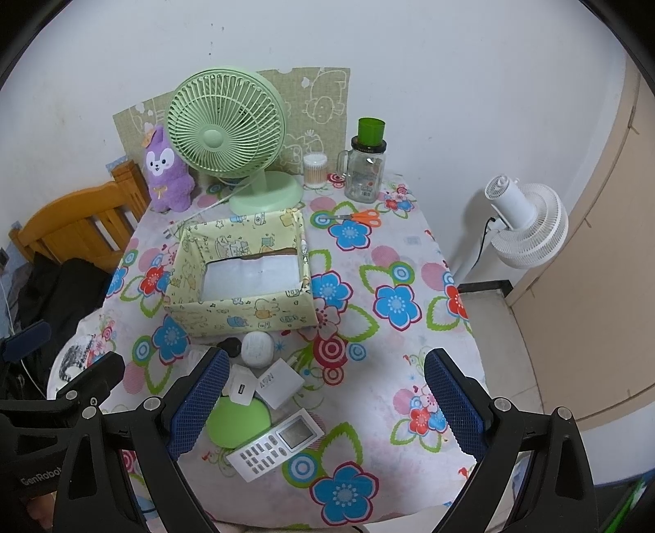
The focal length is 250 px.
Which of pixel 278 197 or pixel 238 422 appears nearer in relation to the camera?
pixel 238 422

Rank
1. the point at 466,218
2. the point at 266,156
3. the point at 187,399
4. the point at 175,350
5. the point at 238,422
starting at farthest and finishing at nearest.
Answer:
the point at 466,218
the point at 266,156
the point at 175,350
the point at 238,422
the point at 187,399

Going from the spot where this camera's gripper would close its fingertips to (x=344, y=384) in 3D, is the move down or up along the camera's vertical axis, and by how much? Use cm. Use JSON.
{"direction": "down", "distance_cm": 10.3}

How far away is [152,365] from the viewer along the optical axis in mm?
318

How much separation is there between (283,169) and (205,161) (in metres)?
0.279

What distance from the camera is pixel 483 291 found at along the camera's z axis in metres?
1.264

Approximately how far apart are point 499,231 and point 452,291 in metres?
0.396

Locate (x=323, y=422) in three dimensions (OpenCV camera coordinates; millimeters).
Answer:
(-3, 182, 288)

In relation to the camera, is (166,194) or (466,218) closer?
(166,194)

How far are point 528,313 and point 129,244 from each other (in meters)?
1.693

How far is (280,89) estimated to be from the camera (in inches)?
16.78

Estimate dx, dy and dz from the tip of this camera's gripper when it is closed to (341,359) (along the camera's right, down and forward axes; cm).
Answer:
(2.1, 7.3, 21.1)

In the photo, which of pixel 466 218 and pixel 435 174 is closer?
pixel 435 174

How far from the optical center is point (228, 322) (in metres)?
0.317

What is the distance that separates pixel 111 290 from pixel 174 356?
25.0 centimetres

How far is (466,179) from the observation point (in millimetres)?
650

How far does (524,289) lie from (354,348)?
1242 millimetres

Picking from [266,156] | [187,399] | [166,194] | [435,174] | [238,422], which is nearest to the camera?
[187,399]

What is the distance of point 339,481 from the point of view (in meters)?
0.241

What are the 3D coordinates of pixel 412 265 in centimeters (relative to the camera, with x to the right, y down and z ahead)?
(15.6, -2.8, 43.8)

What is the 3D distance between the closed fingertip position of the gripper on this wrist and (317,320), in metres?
0.216

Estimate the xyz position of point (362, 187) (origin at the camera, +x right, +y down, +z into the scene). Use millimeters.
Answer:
(77, -195, 501)

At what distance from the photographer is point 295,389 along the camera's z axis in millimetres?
293

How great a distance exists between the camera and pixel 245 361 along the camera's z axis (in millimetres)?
321

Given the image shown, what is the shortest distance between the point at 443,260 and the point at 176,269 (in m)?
0.458

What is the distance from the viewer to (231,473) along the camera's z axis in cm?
24.0

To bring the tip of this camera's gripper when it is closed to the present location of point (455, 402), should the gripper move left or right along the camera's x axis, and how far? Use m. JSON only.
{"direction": "right", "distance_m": 0.047}
